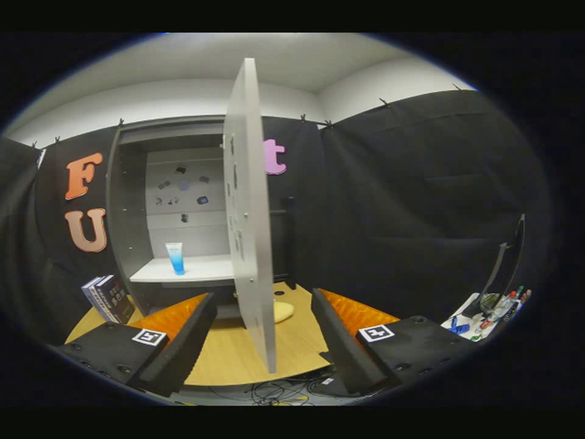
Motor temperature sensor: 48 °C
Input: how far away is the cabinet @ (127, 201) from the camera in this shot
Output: About 508 millimetres.
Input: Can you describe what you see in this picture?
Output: A grey cabinet with its door open stands on a wooden table, with a blue and white tube on its shelf, black cloth and colourful letters behind it, and two gripper fingers in front.
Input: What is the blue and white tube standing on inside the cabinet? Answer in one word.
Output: Shelf
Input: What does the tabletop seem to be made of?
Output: It seems to be made of light-coloured wood.
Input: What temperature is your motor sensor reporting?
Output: 48 °C
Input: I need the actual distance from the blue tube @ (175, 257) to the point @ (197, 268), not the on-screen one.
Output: Just about 131 millimetres.
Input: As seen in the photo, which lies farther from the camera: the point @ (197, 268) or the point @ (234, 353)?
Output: The point @ (197, 268), I'd say.
